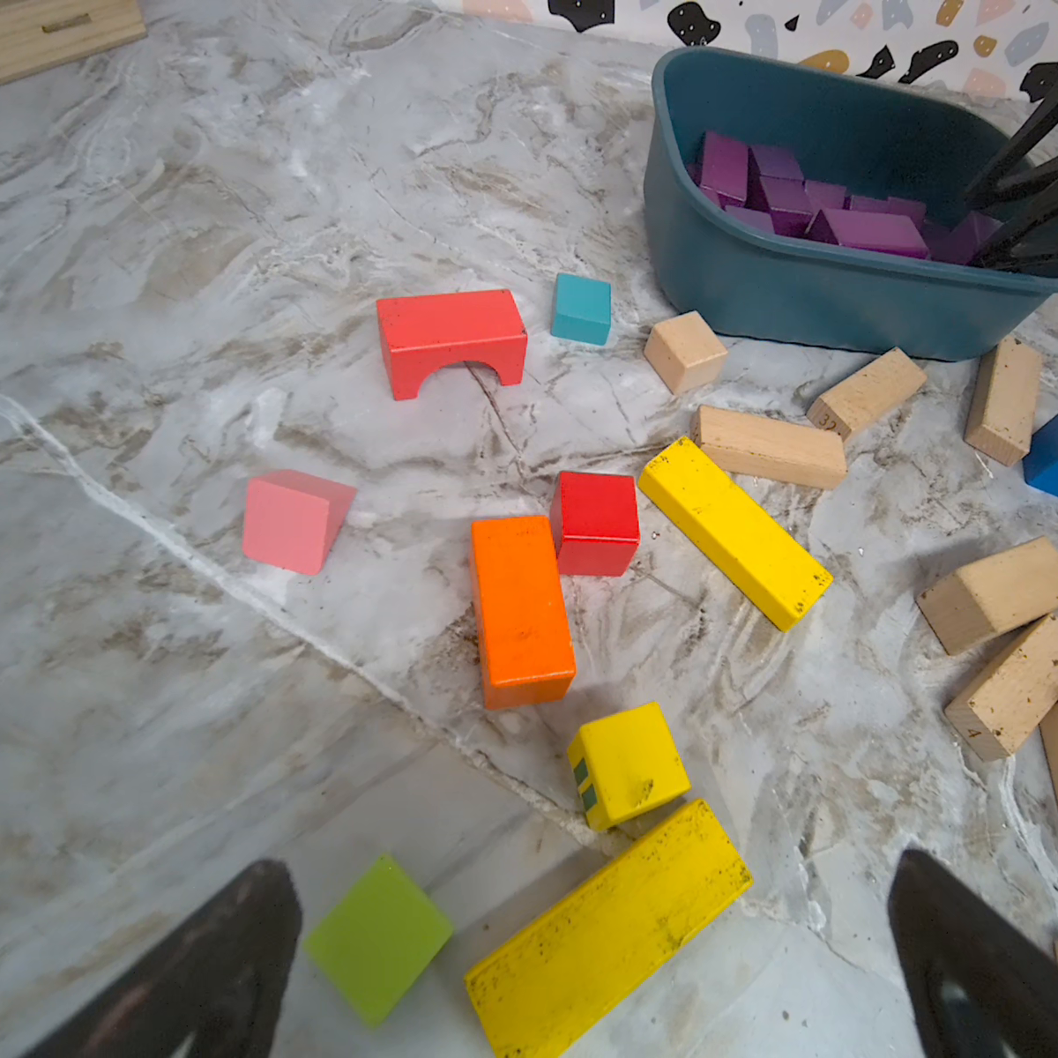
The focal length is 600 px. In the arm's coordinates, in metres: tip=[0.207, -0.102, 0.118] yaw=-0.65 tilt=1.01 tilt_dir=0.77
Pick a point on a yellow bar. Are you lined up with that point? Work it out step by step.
Yellow bar: pixel (610, 925)
Where the gripper would land if lowered straight down: (517, 896)
Offset right in the image ~ 0.025 m
Offset up in the image ~ -0.007 m
Image right, in the arm's axes = (cos(yaw), sin(yaw)) = (cos(-0.65), sin(-0.65)) = (0.796, -0.605)
Image up, in the arm's axes = (-sin(yaw), cos(yaw)) = (0.605, 0.796)
Move = offset right * image right + offset up * image up = 0.025 * (0.796, -0.605) + (-0.007) * (0.605, 0.796) = (0.016, -0.021) m
Target = tip + move = (0.207, -0.102) + (0.016, -0.021) = (0.223, -0.123) m
Length of the move = sqrt(0.016**2 + (-0.021)**2) = 0.026 m
Lined up (within 0.02 m)? 0.026 >= 0.02, so no
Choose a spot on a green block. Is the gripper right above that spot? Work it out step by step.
Green block: pixel (381, 934)
Where the gripper would land if lowered straight down: (517, 896)
Offset right in the image ~ -0.039 m
Offset up in the image ~ -0.008 m
Image right, in the arm's axes = (cos(yaw), sin(yaw)) = (cos(-0.65), sin(-0.65)) = (0.796, -0.605)
Image up, in the arm's axes = (-sin(yaw), cos(yaw)) = (0.605, 0.796)
Move = offset right * image right + offset up * image up = -0.039 * (0.796, -0.605) + (-0.008) * (0.605, 0.796) = (-0.036, 0.017) m
Target = tip + move = (0.207, -0.102) + (-0.036, 0.017) = (0.171, -0.085) m
Length of the move = sqrt((-0.036)**2 + 0.017**2) = 0.040 m
Lined up (within 0.02 m)? 0.040 >= 0.02, so no
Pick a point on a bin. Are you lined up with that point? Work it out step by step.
Bin: pixel (813, 286)
Where the gripper would land if lowered straight down: (517, 896)
Offset right in the image ~ 0.126 m
Offset up in the image ~ 0.245 m
Image right, in the arm's axes = (cos(yaw), sin(yaw)) = (cos(-0.65), sin(-0.65)) = (0.796, -0.605)
Image up, in the arm's axes = (-sin(yaw), cos(yaw)) = (0.605, 0.796)
Move = offset right * image right + offset up * image up = 0.126 * (0.796, -0.605) + 0.245 * (0.605, 0.796) = (0.249, 0.119) m
Target = tip + move = (0.207, -0.102) + (0.249, 0.119) = (0.456, 0.017) m
Length of the move = sqrt(0.249**2 + 0.119**2) = 0.276 m
Lined up (within 0.02 m)? 0.276 >= 0.02, so no
